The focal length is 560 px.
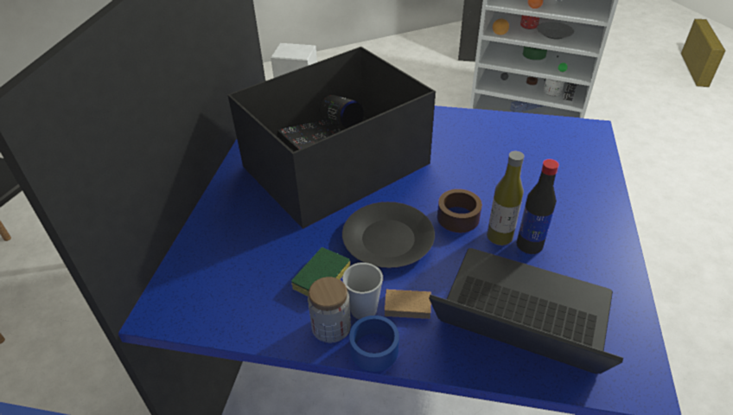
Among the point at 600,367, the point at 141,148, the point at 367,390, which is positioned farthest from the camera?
the point at 367,390

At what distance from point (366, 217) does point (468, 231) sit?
238 millimetres

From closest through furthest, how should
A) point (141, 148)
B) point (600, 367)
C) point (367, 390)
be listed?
point (600, 367) < point (141, 148) < point (367, 390)

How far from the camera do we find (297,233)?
129.4 centimetres

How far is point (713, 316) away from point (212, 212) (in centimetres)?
173.2

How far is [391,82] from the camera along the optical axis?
1.459m

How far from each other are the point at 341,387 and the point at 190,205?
31.26 inches

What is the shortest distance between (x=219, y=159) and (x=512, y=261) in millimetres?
796

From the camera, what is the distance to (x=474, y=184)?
1.413 m

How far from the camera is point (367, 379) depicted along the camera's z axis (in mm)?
1039

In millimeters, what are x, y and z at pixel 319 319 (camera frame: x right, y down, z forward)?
(-87, 206, 1023)

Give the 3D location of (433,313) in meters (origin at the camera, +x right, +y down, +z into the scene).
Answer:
(0.135, 0.213, 1.121)

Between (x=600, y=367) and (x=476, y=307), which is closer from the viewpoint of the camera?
(x=600, y=367)

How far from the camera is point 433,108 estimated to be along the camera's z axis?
1360mm

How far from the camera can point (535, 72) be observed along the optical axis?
261.8cm

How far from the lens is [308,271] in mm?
1174

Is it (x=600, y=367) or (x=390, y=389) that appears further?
(x=390, y=389)

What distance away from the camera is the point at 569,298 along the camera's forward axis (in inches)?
44.37

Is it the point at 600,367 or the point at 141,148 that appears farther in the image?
the point at 141,148

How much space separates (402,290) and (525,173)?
0.525 m

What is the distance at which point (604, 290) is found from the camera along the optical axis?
114.2cm

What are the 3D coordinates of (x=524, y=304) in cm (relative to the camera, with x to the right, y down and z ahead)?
(31.7, 19.5, 111.7)

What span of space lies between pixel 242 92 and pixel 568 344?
0.928 meters
